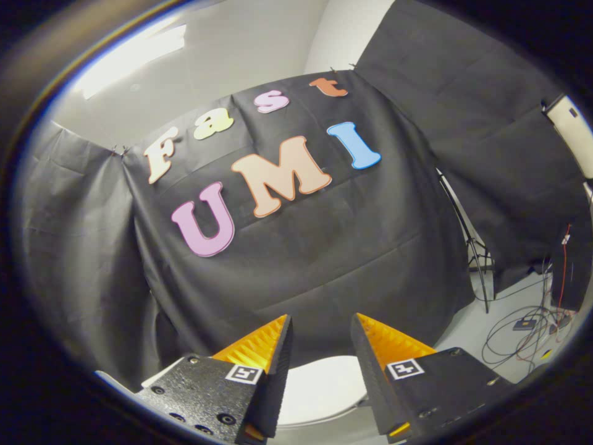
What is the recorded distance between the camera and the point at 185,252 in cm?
76.7

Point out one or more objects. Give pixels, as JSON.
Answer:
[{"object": "pale grey floor", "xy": [473, 321]}, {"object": "slim black stand", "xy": [475, 253]}, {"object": "smooth white rounded toilet lid", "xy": [322, 389]}, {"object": "draped black cloth booth wall", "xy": [107, 259]}]

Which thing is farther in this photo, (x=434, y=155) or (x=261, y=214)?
(x=434, y=155)

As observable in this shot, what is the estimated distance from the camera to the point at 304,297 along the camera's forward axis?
670 millimetres

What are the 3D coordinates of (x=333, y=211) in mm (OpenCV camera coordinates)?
(143, -51, 757)

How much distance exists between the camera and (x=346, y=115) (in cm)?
88.8

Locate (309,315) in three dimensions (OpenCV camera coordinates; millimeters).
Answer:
(36, 387, 651)

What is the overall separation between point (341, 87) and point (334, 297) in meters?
1.333

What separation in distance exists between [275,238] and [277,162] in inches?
14.66

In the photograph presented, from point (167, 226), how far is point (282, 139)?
2.364ft

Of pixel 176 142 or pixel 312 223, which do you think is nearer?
pixel 312 223

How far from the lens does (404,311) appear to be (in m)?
0.663

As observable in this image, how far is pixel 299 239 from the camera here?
28.68 inches

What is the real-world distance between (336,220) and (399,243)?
0.919ft

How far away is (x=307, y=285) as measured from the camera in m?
0.682

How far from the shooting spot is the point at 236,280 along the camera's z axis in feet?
2.268

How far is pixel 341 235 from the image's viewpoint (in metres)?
0.739
